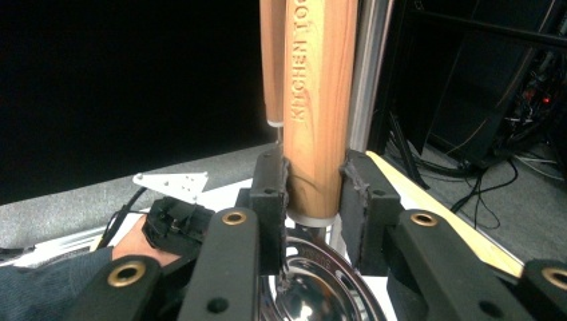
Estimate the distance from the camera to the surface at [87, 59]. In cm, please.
104 centimeters, roughly.
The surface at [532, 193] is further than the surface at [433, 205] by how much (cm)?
About 94 centimeters further away.
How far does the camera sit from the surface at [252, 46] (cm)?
Somewhere near 129 centimeters.
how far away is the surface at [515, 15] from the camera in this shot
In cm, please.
About 119 centimeters.
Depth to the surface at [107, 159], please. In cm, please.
It's about 129 centimeters away.
